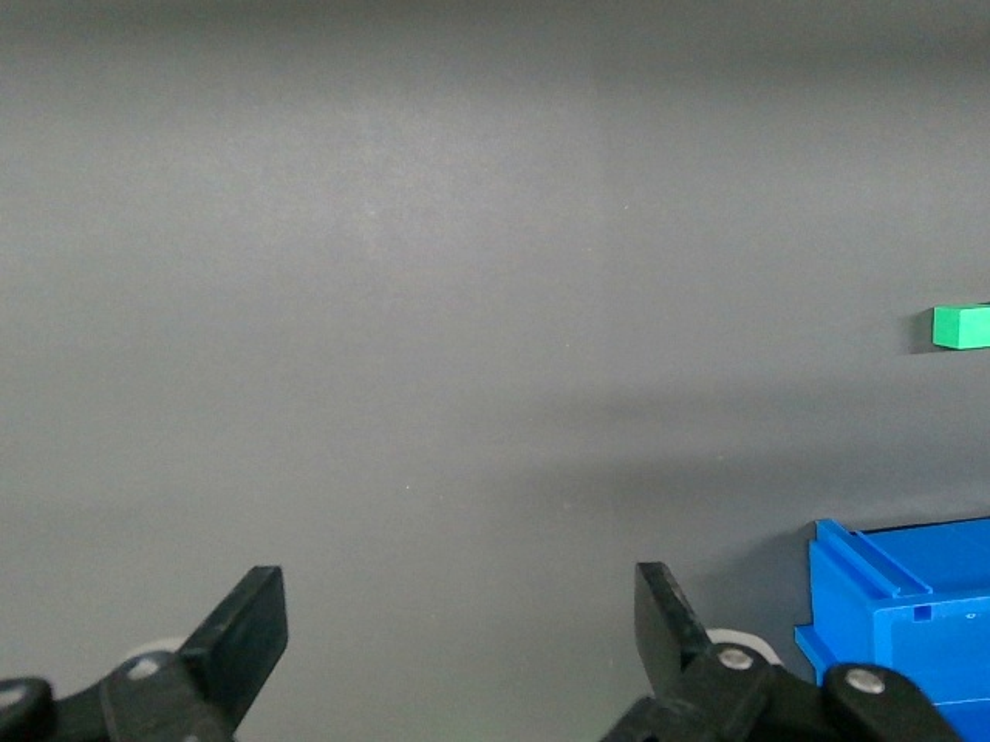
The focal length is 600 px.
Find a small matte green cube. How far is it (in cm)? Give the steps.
Position in the image: (961, 328)
Opposite edges: (961, 305), (961, 348)
Size in the image = 348 - 305 = 43 px
Physical size: about 3.8 cm
Depth = focal length * physical size / size in the image = 600 * 3.8 / 43 = 53.0 cm
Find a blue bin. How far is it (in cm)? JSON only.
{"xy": [899, 594], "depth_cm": 46.2}
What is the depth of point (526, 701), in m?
0.637
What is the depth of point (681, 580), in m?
0.605
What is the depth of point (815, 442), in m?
0.576
